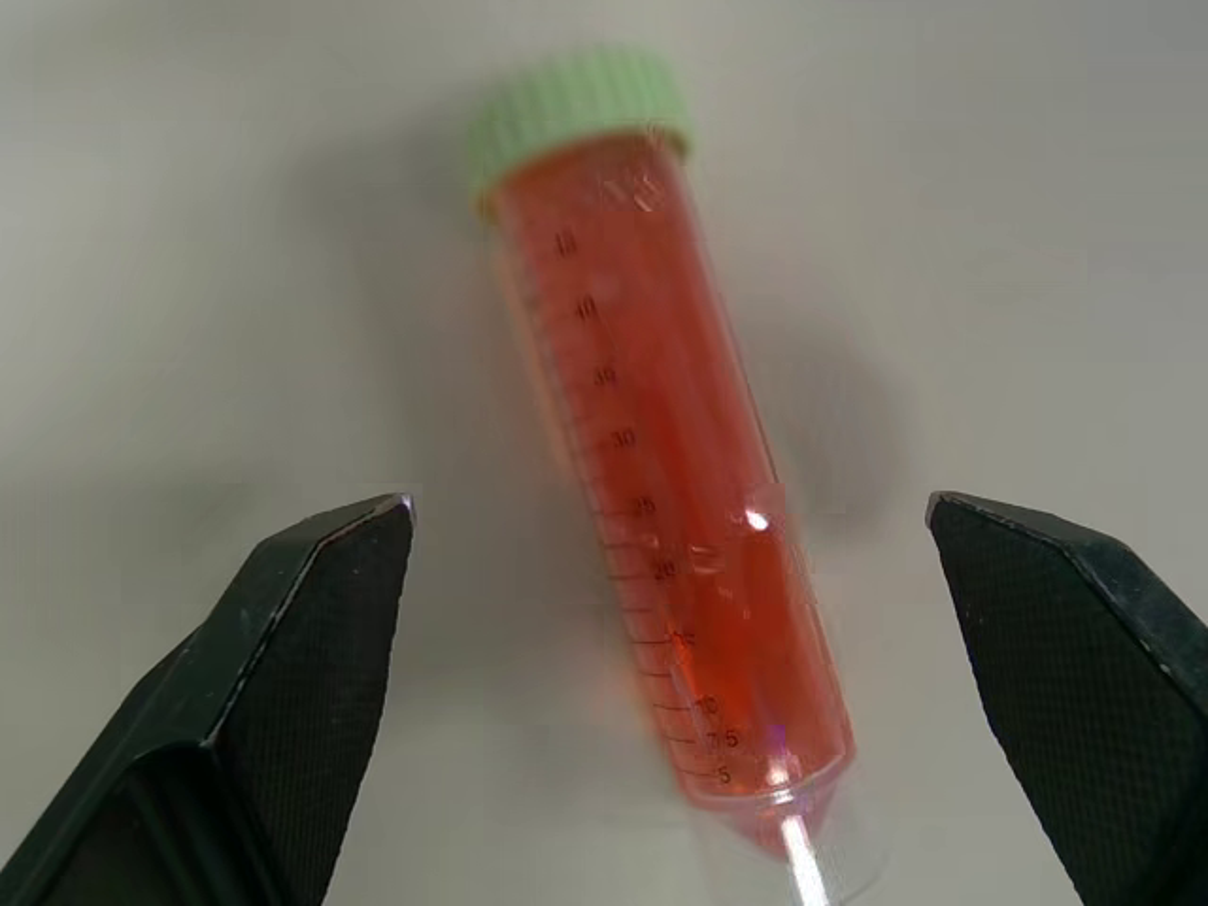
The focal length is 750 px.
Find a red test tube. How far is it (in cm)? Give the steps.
Pixel: (661, 472)
Edges: (577, 484), (763, 433)
Size in pixels = √((763 - 577)² + (484 - 433)²) = 193 px
True size ≈ 2.9 cm
Distance = focal length × true size / size in pixels = 750 × 2.9 / 193 = 11.3 cm
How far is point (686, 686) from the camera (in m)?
0.109
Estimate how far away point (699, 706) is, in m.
0.109
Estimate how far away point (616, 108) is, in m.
0.105
